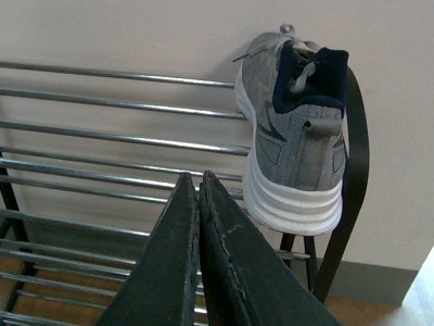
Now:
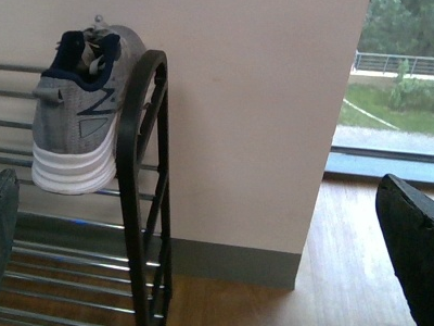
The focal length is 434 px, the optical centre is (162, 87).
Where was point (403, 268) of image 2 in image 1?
on the gripper
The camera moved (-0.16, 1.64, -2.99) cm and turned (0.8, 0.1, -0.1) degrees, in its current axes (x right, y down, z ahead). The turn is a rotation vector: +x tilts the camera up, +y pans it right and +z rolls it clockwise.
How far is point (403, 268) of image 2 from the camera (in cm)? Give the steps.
Same point in image 1: it moves with the camera, so can't triangulate
Depth by eye ≈ 8.8 cm
